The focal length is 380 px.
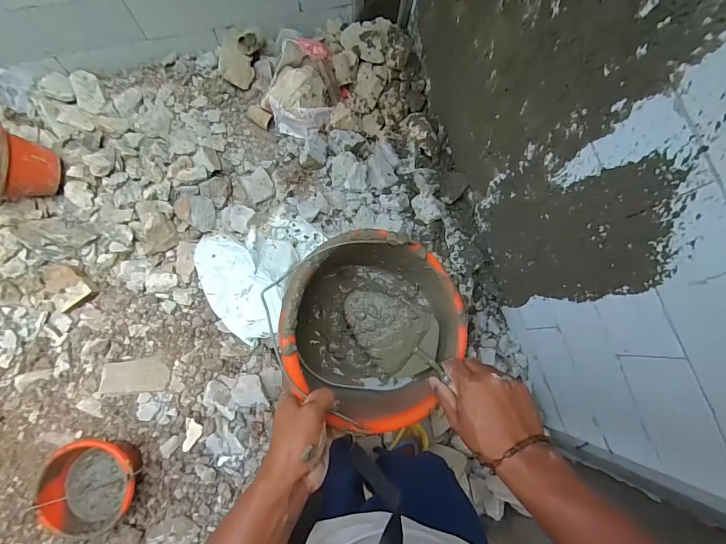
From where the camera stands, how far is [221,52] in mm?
1455

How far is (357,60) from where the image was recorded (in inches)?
60.09

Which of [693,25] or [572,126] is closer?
[693,25]

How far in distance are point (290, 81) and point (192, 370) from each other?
3.578 ft

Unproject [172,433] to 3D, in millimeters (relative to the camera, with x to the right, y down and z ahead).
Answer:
(-605, 514, 1206)

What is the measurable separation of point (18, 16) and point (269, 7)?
0.836 m

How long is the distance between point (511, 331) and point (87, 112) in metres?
1.827

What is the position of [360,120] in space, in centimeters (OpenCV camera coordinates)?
(-0.9, -62.4, 156.1)

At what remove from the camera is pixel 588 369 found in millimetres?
1078

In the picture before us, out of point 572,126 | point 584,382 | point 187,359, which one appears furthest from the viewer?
point 187,359

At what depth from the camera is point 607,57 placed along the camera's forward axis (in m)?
0.728

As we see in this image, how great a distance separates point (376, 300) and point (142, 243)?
121.1 cm

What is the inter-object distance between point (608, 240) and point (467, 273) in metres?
0.606

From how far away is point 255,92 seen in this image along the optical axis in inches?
61.51

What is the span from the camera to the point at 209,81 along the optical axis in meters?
1.536

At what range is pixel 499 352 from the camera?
4.737 ft

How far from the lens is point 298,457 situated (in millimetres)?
360

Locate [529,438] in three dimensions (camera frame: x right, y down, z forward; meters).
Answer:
(0.164, 0.164, 0.374)

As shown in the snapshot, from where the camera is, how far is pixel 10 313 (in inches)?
50.72

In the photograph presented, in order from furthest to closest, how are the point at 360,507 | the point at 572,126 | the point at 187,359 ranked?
the point at 187,359 → the point at 572,126 → the point at 360,507

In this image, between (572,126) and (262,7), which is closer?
(572,126)

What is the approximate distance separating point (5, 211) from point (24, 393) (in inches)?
24.99

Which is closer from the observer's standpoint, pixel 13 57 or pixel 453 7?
pixel 453 7
